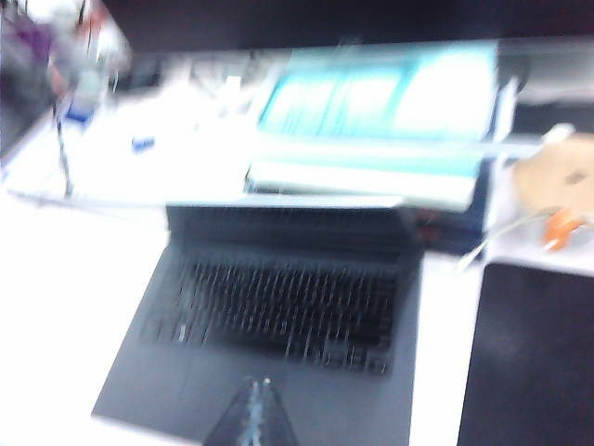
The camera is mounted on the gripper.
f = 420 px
Q1. What distance separates point x=376, y=126 from the camera in cm?
A1. 44.9

Q2. Quick check: how far is point x=527, y=393 from point x=502, y=333 in cm?
A2. 5.4

Q3. Please tell me whether point x=502, y=333 or point x=297, y=201 is farther from the camera.
A3. point x=297, y=201

Q4. camera to point x=527, y=393 distance pls
Measure in cm.
A4. 36.0

Q5. Estimate depth: point x=380, y=369. Measure in cm.
A5. 39.1

Q6. From the viewpoint of this shot, is point x=222, y=324 under 70 centimeters away? (yes/no)
A6. Yes

Q7. What's the range from the camera to point x=508, y=127 in cm?
A7. 46.7

